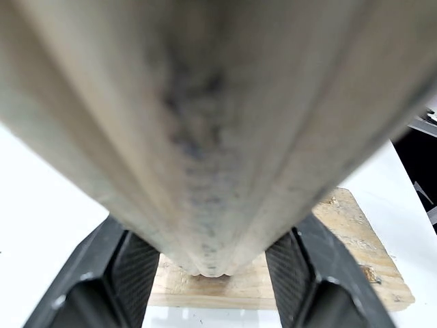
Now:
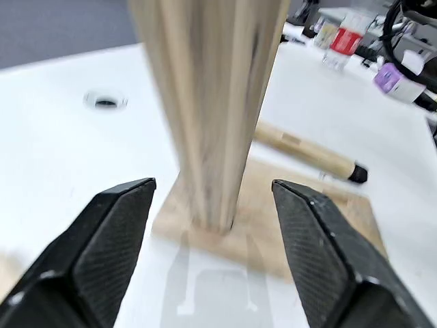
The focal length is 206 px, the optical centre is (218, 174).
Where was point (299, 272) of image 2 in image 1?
on the gripper
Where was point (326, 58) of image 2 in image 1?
hidden
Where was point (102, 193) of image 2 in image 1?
on the gripper
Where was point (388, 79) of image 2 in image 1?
hidden
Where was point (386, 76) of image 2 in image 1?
hidden
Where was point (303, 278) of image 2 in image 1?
on the gripper
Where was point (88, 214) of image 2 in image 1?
on the gripper
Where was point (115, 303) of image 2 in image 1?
on the gripper
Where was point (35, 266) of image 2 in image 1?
on the gripper
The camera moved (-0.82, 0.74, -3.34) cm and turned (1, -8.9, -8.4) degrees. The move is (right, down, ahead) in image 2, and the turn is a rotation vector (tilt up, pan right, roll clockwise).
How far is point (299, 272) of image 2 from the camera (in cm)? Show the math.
In image 1: it moves with the camera, so can't triangulate
Estimated depth: about 7.4 cm
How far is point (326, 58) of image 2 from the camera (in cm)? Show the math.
In image 1: hidden, so can't triangulate
Estimated depth: about 71.2 cm
